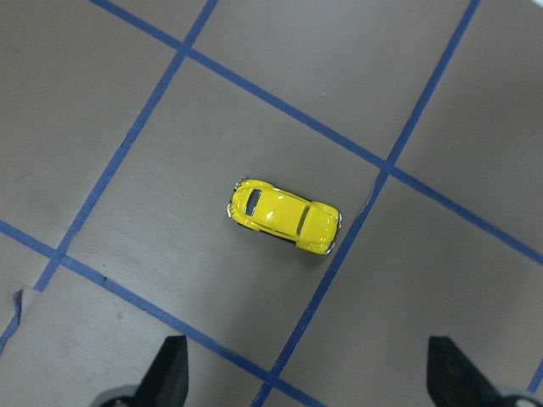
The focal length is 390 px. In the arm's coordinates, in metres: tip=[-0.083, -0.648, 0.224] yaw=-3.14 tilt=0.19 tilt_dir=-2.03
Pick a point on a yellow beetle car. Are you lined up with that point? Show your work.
Yellow beetle car: at (310, 224)
Where the gripper would land: (267, 278)
Error right in the image ≈ 0.038 m
Error up in the image ≈ 0.052 m
Image right, in the arm's axes = (cos(yaw), sin(yaw)) = (cos(-3.14), sin(-3.14)) = (-1.000, -0.002)
Image up, in the arm's axes = (-sin(yaw), cos(yaw)) = (0.002, -1.000)
Move = error right × image right + error up × image up = 0.038 × (-1.000, -0.002) + 0.052 × (0.002, -1.000) = (-0.038, -0.052) m
Target = tip + move = (-0.083, -0.648) + (-0.038, -0.052) = (-0.121, -0.700) m
Distance to move = √((-0.038)² + (-0.052)²) = 0.064 m
Lined up (within 0.02 m)? 0.064 ≥ 0.02, so no
